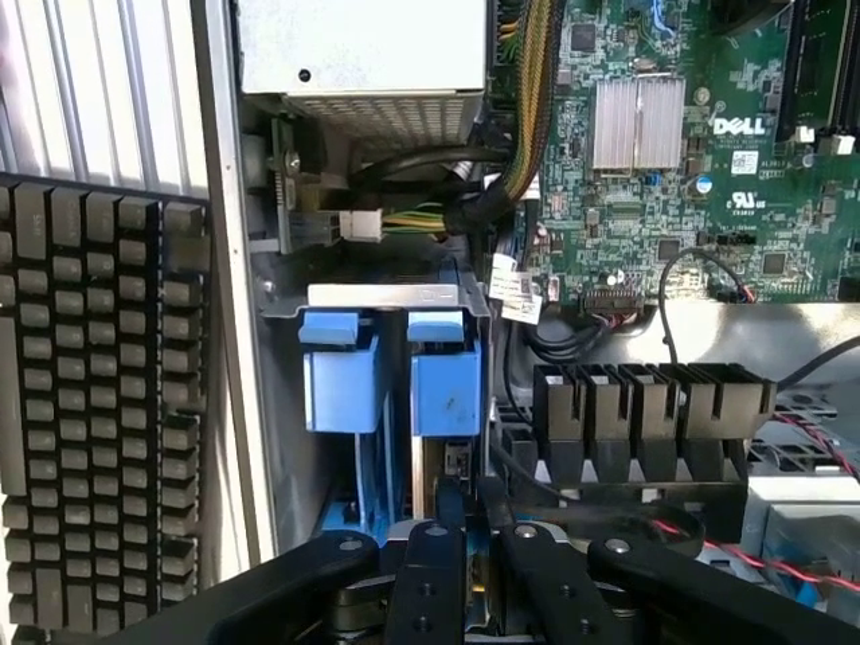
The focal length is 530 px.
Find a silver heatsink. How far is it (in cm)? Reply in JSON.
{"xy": [637, 117], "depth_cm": 26.5}
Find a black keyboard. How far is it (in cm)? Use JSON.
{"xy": [105, 268], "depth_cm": 28.6}
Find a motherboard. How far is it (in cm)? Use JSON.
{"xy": [676, 151], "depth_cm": 26.4}
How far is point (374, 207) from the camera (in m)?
0.211
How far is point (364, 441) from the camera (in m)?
0.198
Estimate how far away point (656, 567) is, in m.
0.090
